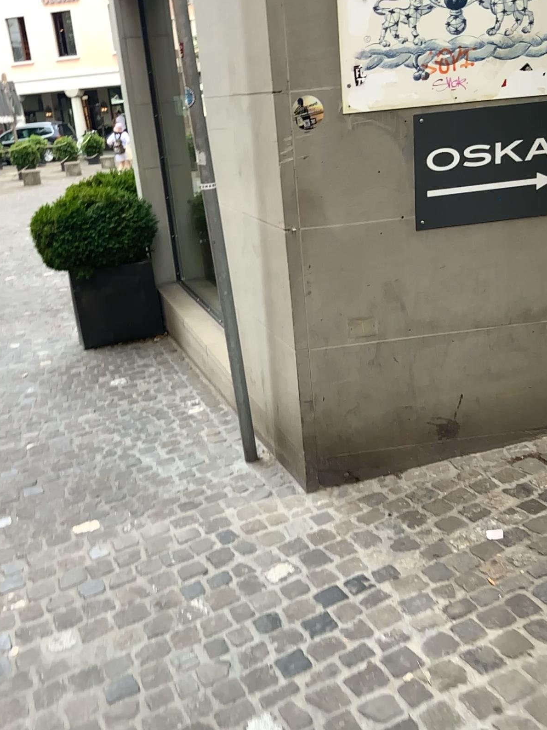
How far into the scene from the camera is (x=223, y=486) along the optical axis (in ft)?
10.4

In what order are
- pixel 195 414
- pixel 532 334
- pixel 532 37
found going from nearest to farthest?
pixel 532 37 → pixel 532 334 → pixel 195 414

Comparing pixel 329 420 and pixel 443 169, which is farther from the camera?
pixel 329 420

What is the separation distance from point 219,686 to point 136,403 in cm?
247

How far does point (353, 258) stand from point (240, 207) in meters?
0.59

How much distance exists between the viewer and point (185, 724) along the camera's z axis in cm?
190

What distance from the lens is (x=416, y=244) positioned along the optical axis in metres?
2.69

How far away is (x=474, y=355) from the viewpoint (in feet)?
9.41

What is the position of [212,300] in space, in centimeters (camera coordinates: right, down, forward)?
(-36, -39, 438)

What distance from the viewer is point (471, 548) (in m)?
2.41

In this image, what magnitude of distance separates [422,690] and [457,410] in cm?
128

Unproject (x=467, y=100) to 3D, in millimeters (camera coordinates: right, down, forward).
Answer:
(677, -923, 2521)

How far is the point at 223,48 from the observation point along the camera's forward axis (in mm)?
2743

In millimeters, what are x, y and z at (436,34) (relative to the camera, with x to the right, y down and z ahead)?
(551, -1116, 2441)

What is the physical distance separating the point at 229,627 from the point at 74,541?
0.93 m

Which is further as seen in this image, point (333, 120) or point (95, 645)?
point (333, 120)

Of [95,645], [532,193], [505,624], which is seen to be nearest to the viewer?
[505,624]

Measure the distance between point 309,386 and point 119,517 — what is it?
3.15 feet

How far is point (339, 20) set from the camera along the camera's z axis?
240 cm

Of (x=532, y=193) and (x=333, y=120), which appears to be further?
(x=532, y=193)

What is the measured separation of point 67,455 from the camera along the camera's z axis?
372 cm

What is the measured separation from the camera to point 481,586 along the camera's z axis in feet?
7.31

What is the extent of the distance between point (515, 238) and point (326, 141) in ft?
2.66
